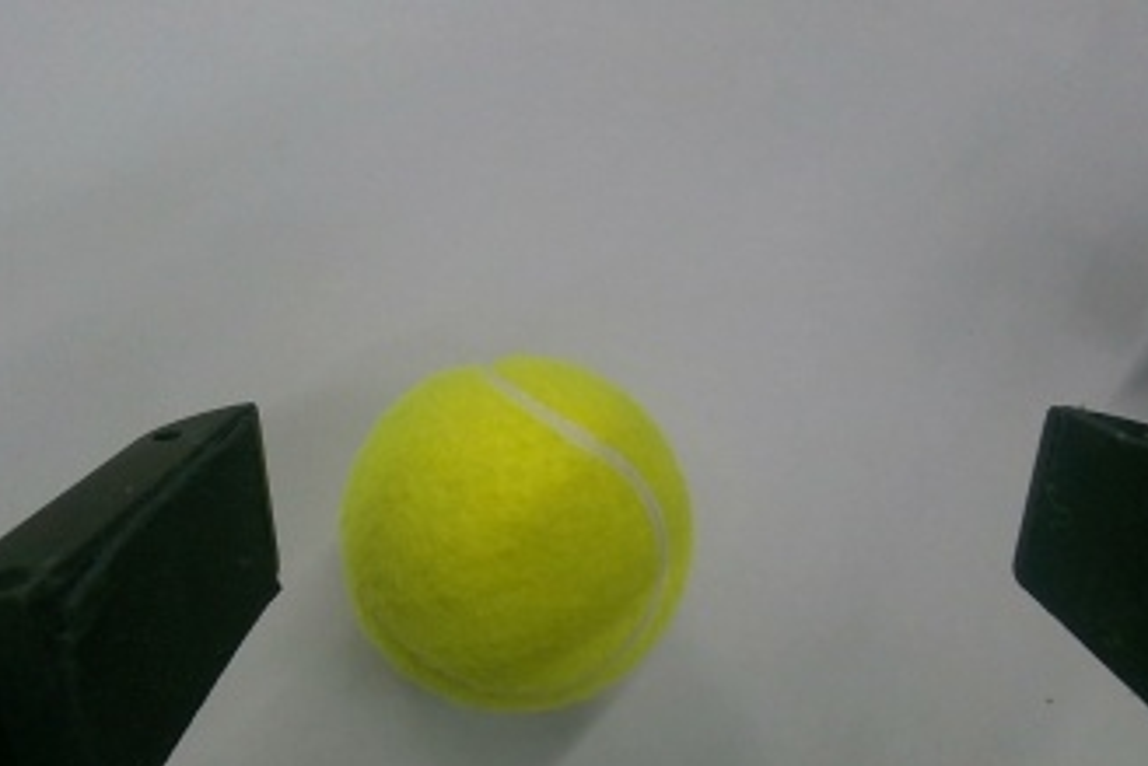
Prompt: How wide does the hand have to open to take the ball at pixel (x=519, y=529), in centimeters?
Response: 6.2 centimeters

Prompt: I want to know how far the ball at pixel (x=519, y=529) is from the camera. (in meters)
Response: 0.118 meters

